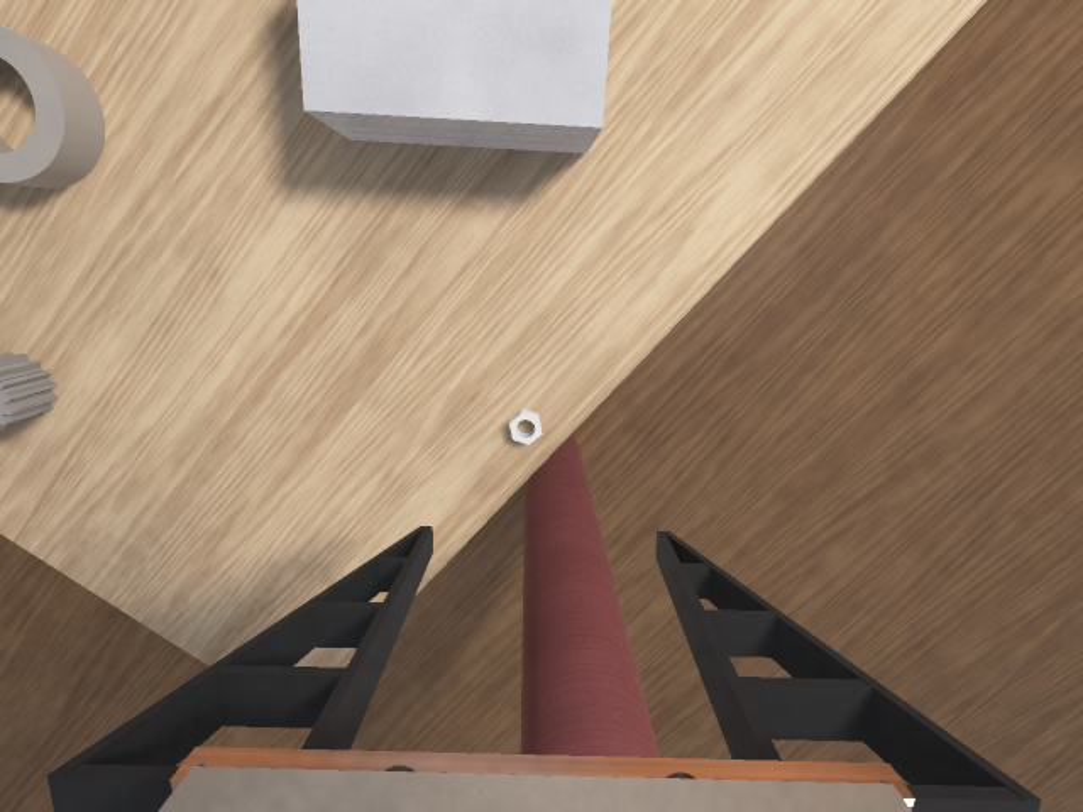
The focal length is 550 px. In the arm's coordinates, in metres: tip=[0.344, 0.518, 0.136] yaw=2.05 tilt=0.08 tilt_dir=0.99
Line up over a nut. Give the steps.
Nut: at (518, 433)
Where the gripper would land: (538, 438)
Offset right in the image: about -0.008 m
Offset up in the image: about 0.004 m
Image right, in the arm's axes = (cos(yaw), sin(yaw)) = (cos(2.05), sin(2.05)) = (-0.461, 0.887)
Image up, in the arm's axes = (-sin(yaw), cos(yaw)) = (-0.887, -0.461)
Move = offset right * image right + offset up * image up = -0.008 * (-0.461, 0.887) + 0.004 * (-0.887, -0.461) = (0.000, -0.009) m
Target = tip + move = (0.344, 0.518) + (0.000, -0.009) = (0.344, 0.509) m
Length of the move = sqrt(0.000^2 + (-0.009)^2) = 0.009 m
Lined up before the move (within 0.02 m)? 0.009 < 0.02, so yes
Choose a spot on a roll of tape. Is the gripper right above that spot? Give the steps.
Roll of tape: at (60, 117)
Where the gripper would land: (538, 438)
Offset right in the image: about -0.167 m
Offset up in the image: about 0.122 m
Image right, in the arm's axes = (cos(yaw), sin(yaw)) = (cos(2.05), sin(2.05)) = (-0.461, 0.887)
Image up, in the arm's axes = (-sin(yaw), cos(yaw)) = (-0.887, -0.461)
Move = offset right * image right + offset up * image up = -0.167 * (-0.461, 0.887) + 0.122 * (-0.887, -0.461) = (-0.031, -0.204) m
Target = tip + move = (0.344, 0.518) + (-0.031, -0.204) = (0.313, 0.314) m
Length of the move = sqrt((-0.031)^2 + (-0.204)^2) = 0.206 m
Lined up (within 0.02 m)? 0.206 >= 0.02, so no
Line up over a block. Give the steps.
Block: at (457, 71)
Where the gripper would land: (538, 438)
Offset right in the image: about -0.027 m
Offset up in the image: about 0.132 m
Image right, in the arm's axes = (cos(yaw), sin(yaw)) = (cos(2.05), sin(2.05)) = (-0.461, 0.887)
Image up, in the arm's axes = (-sin(yaw), cos(yaw)) = (-0.887, -0.461)
Move = offset right * image right + offset up * image up = -0.027 * (-0.461, 0.887) + 0.132 * (-0.887, -0.461) = (-0.105, -0.085) m
Target = tip + move = (0.344, 0.518) + (-0.105, -0.085) = (0.239, 0.433) m
Length of the move = sqrt((-0.105)^2 + (-0.085)^2) = 0.135 m
Lined up before the move (within 0.02 m)? 0.135 >= 0.02, so no
